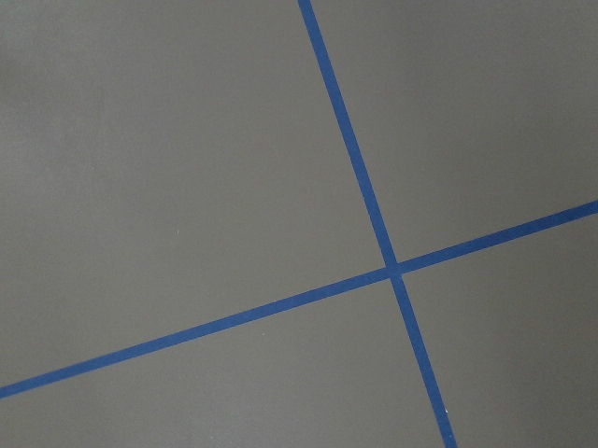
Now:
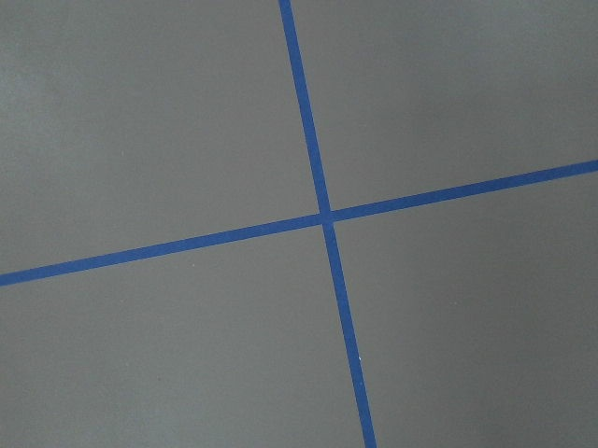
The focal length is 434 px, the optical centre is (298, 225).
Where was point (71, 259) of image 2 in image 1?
[143, 342]
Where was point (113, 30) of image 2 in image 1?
[150, 107]
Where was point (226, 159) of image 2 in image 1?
[282, 223]
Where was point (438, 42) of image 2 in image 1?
[492, 68]
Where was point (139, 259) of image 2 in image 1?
[209, 333]
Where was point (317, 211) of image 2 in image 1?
[383, 265]
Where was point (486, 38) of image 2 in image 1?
[544, 56]
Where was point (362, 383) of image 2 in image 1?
[451, 434]
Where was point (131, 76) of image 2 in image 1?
[175, 151]
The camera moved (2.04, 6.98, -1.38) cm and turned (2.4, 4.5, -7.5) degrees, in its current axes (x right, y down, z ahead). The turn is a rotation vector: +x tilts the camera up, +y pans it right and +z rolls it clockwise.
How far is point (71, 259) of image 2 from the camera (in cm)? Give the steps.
Same point in image 1: (143, 342)
Lens distortion: small
Corrected for the turn = (143, 342) rotated by (-2.4, -4.5, 7.5) degrees = (85, 341)
Disparity in y = 341 - 259 = 82 px
Pixels from centre = 341 - 225 = 116 px
Depth = (focal length * move down - pixels from centre * move ahead) / disparity = (434 * 6.98 - 116 * (-1.38)) / 82 = (3029.32 - (-160.08)) / 82 = 3189.4 / 82 = 38.9 cm
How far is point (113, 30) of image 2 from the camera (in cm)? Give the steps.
Same point in image 1: (150, 107)
Lens distortion: small
Corrected for the turn = (150, 107) rotated by (-2.4, -4.5, 7.5) degrees = (129, 102)
Disparity in y = 102 - 30 = 72 px
Pixels from centre = 102 - 225 = -123 px
Depth = (focal length * move down - pixels from centre * move ahead) / disparity = (434 * 6.98 - (-123) * (-1.38)) / 72 = (3029.32 - 169.74) / 72 = 2859.58 / 72 = 39.7 cm
